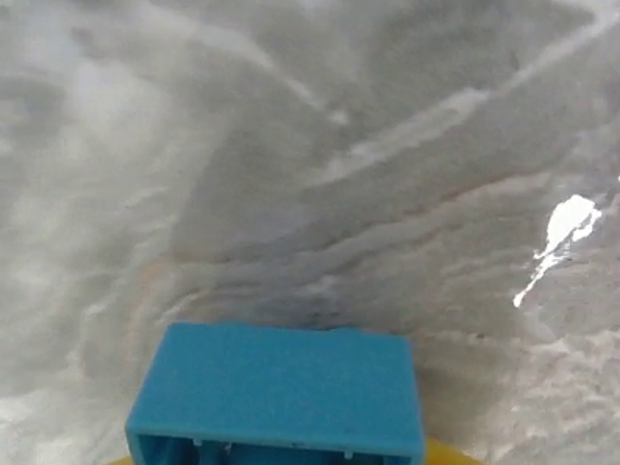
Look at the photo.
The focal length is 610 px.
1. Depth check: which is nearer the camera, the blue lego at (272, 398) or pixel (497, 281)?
The blue lego at (272, 398).
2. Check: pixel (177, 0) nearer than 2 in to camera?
No.
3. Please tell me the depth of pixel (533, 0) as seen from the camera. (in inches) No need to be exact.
3 in.
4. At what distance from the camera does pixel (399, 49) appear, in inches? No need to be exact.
3 in.
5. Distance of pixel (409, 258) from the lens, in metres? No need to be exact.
0.09 m.
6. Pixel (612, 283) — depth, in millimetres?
86 mm.
